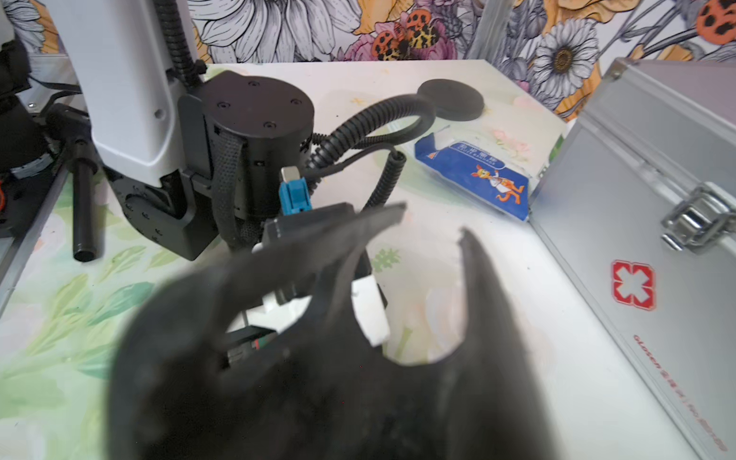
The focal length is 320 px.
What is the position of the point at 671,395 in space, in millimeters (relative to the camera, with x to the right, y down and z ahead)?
(216, 110, 242)

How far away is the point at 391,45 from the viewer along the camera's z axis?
2.210 ft

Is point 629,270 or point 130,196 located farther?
point 629,270

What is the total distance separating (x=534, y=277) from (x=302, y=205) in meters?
0.256

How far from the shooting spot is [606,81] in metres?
0.263

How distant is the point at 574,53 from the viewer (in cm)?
54.4

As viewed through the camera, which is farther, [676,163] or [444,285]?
[444,285]

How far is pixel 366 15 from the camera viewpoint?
2.031 feet

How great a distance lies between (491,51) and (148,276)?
0.757m

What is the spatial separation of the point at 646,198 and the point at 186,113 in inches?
12.47

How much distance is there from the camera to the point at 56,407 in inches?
7.75

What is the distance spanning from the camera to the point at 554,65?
58.1 centimetres

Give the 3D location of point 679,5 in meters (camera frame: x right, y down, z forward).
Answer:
(0.386, -0.261, 0.411)

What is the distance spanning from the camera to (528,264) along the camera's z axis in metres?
0.330

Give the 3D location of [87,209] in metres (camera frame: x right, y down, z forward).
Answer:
(-0.263, -0.018, 0.283)

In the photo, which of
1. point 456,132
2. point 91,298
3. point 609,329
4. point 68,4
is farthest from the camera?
point 456,132

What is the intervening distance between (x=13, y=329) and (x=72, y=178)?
16.3cm

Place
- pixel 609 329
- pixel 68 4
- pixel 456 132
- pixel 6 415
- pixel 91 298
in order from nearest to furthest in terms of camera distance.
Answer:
pixel 68 4
pixel 6 415
pixel 91 298
pixel 609 329
pixel 456 132

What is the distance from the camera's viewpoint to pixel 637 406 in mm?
252

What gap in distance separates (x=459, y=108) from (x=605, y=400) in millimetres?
398

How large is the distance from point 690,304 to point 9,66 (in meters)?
0.548

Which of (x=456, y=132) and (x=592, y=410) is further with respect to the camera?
(x=456, y=132)

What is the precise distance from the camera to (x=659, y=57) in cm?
44.0
